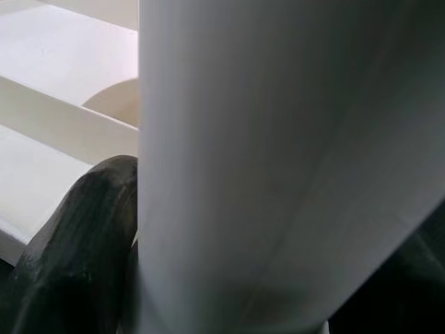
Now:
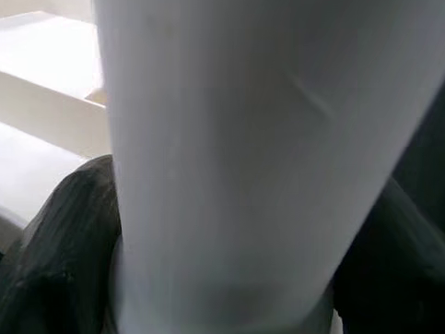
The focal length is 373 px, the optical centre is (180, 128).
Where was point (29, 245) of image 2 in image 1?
on the gripper
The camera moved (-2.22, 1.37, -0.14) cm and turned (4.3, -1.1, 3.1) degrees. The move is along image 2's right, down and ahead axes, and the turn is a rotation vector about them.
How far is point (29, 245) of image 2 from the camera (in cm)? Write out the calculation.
In image 1: it moves with the camera, so can't triangulate
Estimated depth ≈ 5.8 cm
